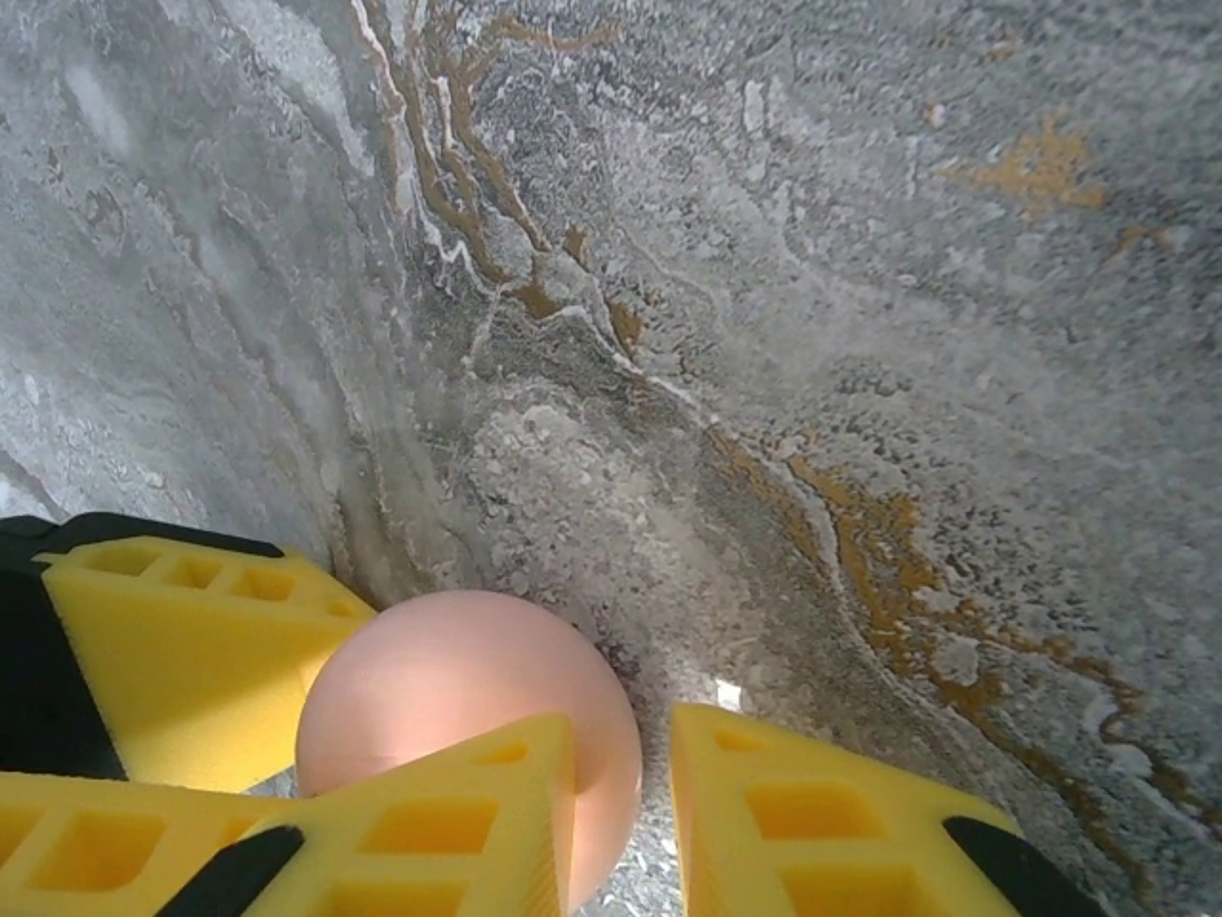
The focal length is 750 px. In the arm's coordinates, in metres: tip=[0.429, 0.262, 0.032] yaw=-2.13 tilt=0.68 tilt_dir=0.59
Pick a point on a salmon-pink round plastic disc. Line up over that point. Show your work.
Salmon-pink round plastic disc: at (447, 667)
Spot straight below the gripper: (676, 699)
Error right in the picture ~ -0.021 m
Error up in the picture ~ 0.008 m
Picture right, in the arm's axes = (cos(yaw), sin(yaw)) = (cos(-2.13), sin(-2.13)) = (-0.531, -0.848)
Picture up, in the arm's axes = (-sin(yaw), cos(yaw)) = (0.848, -0.531)
Move = error right * picture right + error up * picture up = -0.021 * (-0.531, -0.848) + 0.008 * (0.848, -0.531) = (0.018, 0.014) m
Goal = tip + move = (0.429, 0.262) + (0.018, 0.014) = (0.447, 0.276) m
Distance to move = sqrt(0.018**2 + 0.014**2) = 0.023 m
Lined up before the move (within 0.02 m)? 0.023 >= 0.02, so no
